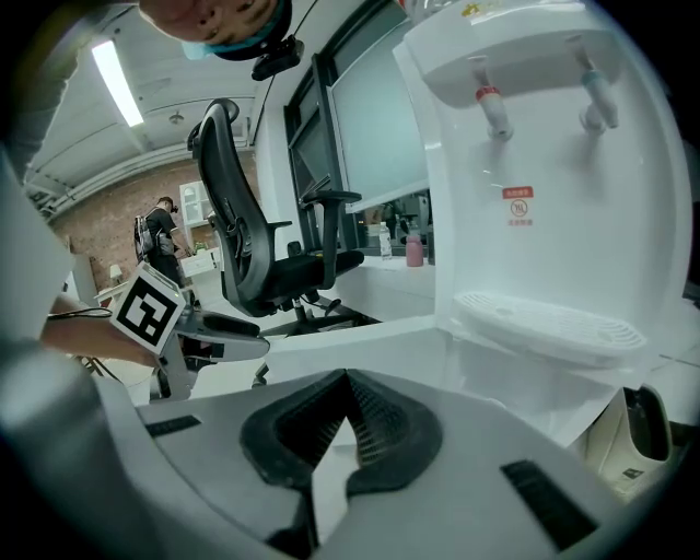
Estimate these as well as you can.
Q1. Which one is closer up, the spot at [430, 155] or the spot at [272, 208]?
A1. The spot at [430, 155] is closest.

Q2. What's the camera depth reading for the spot at [428, 301]?
A2. I'd estimate 58.6 centimetres.

Q3. What is the true 3D distance from the spot at [272, 208] to the spot at [387, 147]?
A3. I'd say 165.8 centimetres.

Q4. Depth-wise, which is further back, the spot at [329, 326] or the spot at [347, 148]?
A4. Looks like the spot at [347, 148].

Q5. In the actual world, the spot at [430, 155] is how far from the spot at [347, 148]?
A5. Roughly 130.7 centimetres.

Q6. The spot at [261, 249] vs the spot at [387, 147], which is nearer the lens?
A6. the spot at [261, 249]

Q7. What is the direct line distance between the spot at [428, 301] and the spot at [329, 326]?
A7. Around 53.5 centimetres, point to point.

